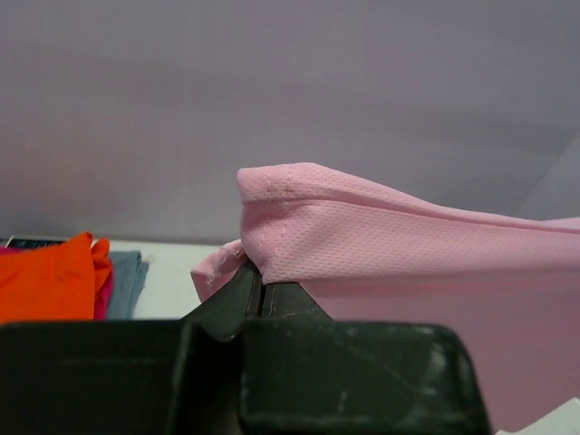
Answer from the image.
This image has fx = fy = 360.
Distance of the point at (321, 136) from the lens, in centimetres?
67.6 centimetres
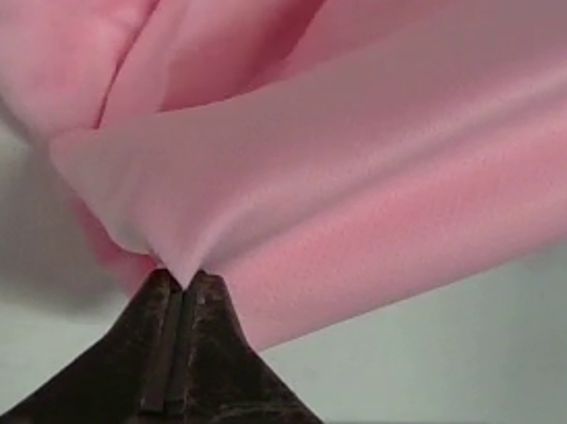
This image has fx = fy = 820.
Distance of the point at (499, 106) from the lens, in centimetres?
17.7 centimetres
